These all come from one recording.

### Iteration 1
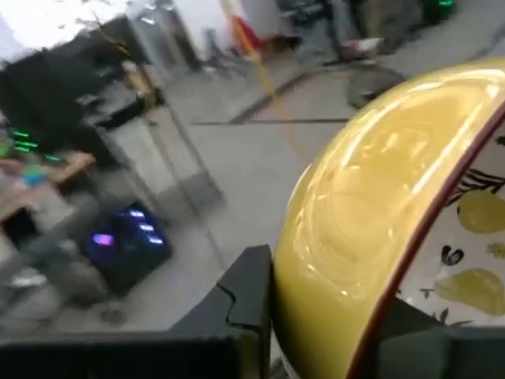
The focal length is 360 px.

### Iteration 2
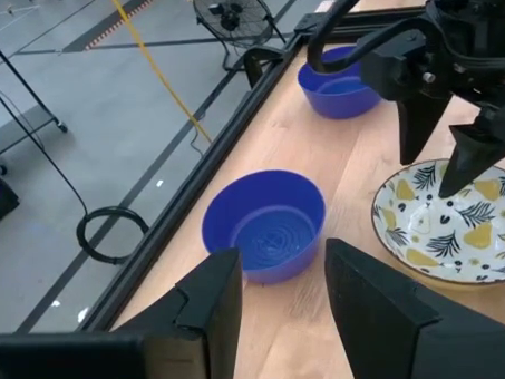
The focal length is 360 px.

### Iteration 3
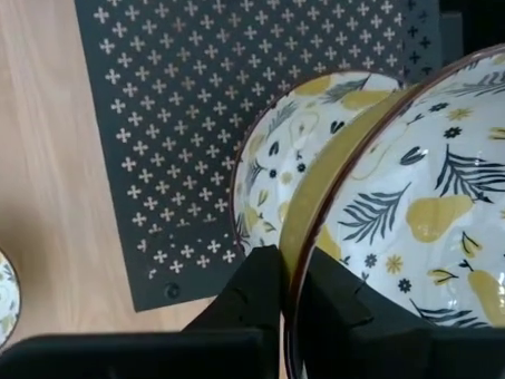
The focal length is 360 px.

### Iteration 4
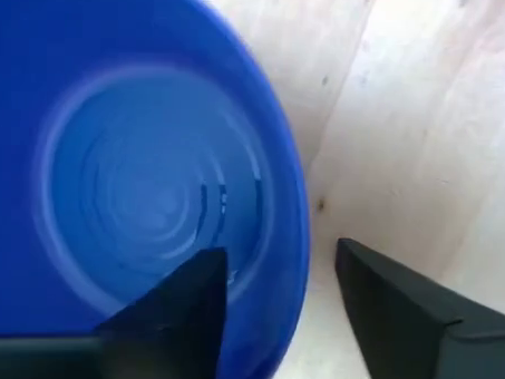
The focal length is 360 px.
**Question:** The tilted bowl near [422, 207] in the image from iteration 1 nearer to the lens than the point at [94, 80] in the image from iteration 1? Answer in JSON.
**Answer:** {"value": true}

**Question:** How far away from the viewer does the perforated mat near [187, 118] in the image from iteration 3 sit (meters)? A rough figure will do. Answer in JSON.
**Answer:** {"value_m": 0.2}

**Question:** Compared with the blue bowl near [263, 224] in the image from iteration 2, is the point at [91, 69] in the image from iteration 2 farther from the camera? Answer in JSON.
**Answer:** {"value": true}

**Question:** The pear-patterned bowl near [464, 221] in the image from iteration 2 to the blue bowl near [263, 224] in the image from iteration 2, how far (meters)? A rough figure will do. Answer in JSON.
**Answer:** {"value_m": 0.2}

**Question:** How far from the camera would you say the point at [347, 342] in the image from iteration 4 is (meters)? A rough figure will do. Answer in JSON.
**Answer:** {"value_m": 0.1}

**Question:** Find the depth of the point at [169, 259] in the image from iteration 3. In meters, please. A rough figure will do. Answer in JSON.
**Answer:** {"value_m": 0.2}

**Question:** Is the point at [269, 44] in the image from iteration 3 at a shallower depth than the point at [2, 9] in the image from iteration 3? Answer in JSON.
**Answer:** {"value": true}

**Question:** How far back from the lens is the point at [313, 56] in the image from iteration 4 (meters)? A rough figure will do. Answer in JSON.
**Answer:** {"value_m": 0.1}

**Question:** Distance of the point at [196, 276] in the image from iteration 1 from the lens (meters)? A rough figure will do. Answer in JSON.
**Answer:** {"value_m": 2.3}

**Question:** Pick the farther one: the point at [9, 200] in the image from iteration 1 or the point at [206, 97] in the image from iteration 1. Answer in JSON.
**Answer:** {"value": "point at [206, 97] in the image from iteration 1"}

